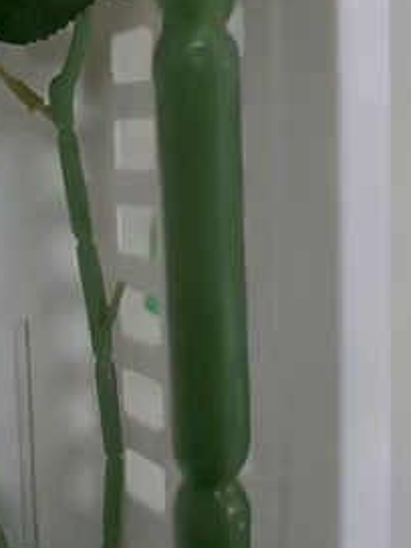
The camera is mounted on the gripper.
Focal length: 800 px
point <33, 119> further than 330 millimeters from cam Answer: No
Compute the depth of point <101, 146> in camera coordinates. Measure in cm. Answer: Relative to the camera, point <101, 146> sits at a depth of 23.0 centimeters.
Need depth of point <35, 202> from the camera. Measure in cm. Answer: The distance from the camera to point <35, 202> is 22.9 centimeters.
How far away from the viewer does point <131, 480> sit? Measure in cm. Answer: In this image, the depth of point <131, 480> is roughly 24.9 centimeters.
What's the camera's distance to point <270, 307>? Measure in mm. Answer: Relative to the camera, point <270, 307> sits at a depth of 183 millimeters.
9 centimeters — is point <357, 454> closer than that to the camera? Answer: No
